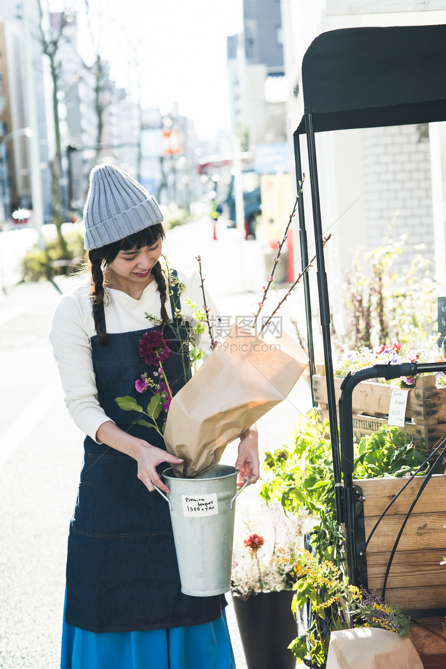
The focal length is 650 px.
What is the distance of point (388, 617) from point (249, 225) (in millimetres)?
25405

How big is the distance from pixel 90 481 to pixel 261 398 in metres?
0.68

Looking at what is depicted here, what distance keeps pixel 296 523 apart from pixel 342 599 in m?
0.72

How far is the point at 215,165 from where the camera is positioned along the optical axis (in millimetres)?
37906

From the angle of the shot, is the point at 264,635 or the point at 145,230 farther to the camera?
the point at 264,635

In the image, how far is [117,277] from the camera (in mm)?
2074

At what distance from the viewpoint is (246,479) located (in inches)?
77.0

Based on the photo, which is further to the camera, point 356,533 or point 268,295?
point 268,295

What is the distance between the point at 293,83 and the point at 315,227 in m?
0.64

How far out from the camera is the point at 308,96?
5.66ft

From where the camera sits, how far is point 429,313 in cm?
441

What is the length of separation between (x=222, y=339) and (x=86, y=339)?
449 mm

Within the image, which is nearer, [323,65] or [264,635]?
[323,65]

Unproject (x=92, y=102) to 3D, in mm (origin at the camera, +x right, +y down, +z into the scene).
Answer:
(-5742, -10165, 28531)

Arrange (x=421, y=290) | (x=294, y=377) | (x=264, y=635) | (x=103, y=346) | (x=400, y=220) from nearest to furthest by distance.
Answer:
(x=294, y=377) → (x=103, y=346) → (x=264, y=635) → (x=421, y=290) → (x=400, y=220)

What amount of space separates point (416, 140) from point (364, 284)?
13.0 feet

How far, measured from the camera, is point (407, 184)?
7.78m

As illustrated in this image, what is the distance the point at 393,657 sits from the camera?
1.63 m

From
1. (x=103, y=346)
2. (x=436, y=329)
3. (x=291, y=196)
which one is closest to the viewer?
(x=103, y=346)

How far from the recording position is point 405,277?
191 inches

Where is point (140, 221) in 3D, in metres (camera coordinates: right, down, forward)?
(-0.24, -0.32, 1.86)

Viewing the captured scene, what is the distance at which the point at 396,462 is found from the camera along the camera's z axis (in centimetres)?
213

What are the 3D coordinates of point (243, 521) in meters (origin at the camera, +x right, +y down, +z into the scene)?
(0.08, 0.77, 2.69)
